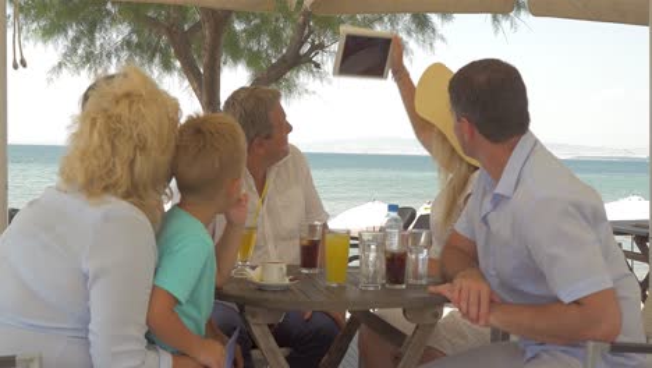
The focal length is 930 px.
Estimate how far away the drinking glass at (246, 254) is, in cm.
296.9
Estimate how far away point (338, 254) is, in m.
2.60
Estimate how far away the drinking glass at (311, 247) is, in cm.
285.5
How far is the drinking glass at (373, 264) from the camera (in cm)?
257.8
